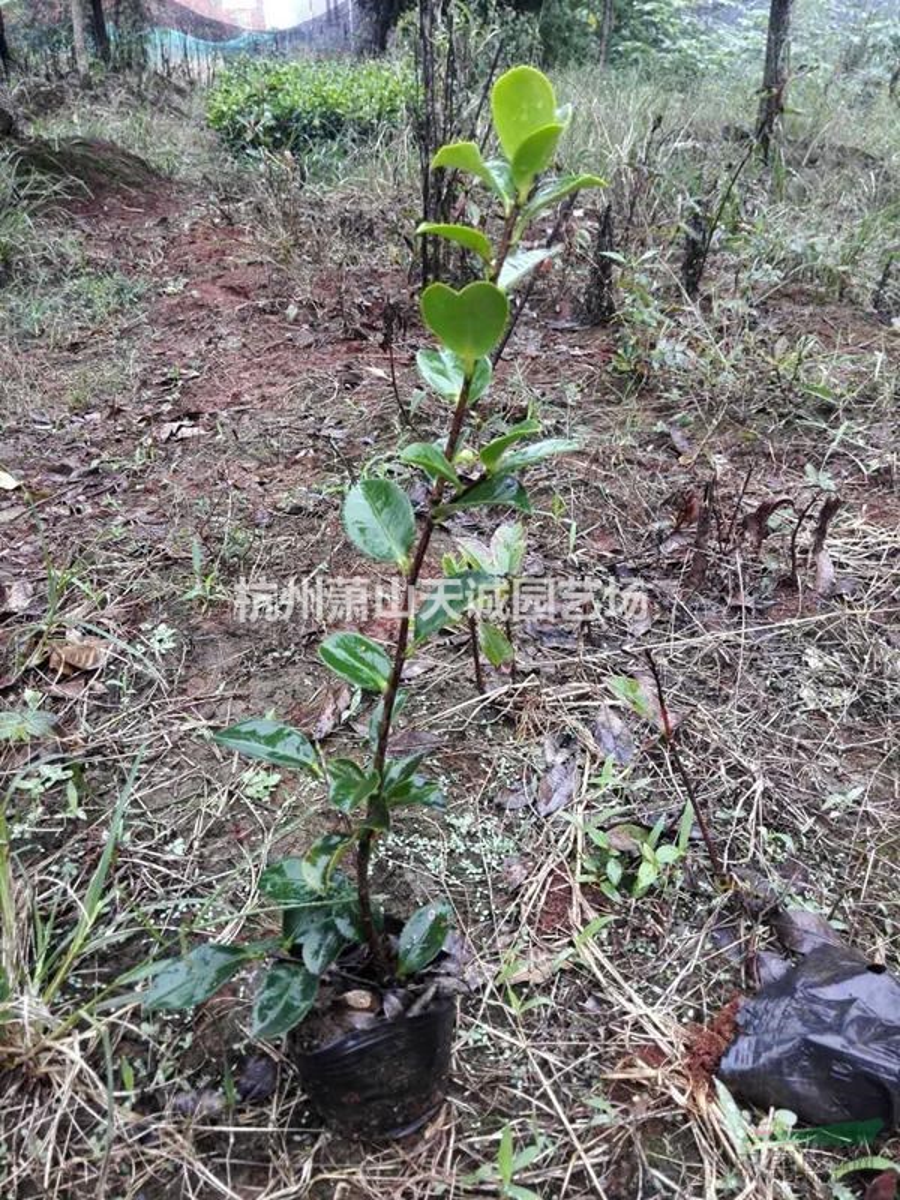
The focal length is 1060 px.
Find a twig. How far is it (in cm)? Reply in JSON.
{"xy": [683, 770], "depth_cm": 80.1}
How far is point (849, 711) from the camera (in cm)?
93.5
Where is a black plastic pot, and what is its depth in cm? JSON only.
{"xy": [383, 1073], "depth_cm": 60.2}
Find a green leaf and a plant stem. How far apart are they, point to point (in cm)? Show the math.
Green leaf: pixel (194, 977), depth ≈ 58.5 cm
Plant stem: pixel (393, 693), depth ≈ 57.5 cm
Difference across the image ≈ 19.2 cm
Depth difference = 58.5 - 57.5 = 1.0 cm
Distance = sqrt(difference across the image^2 + depth difference^2) = sqrt(19.2^2 + 1.0^2) = 19.2 cm
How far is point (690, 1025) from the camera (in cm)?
69.2
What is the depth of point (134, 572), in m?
1.088
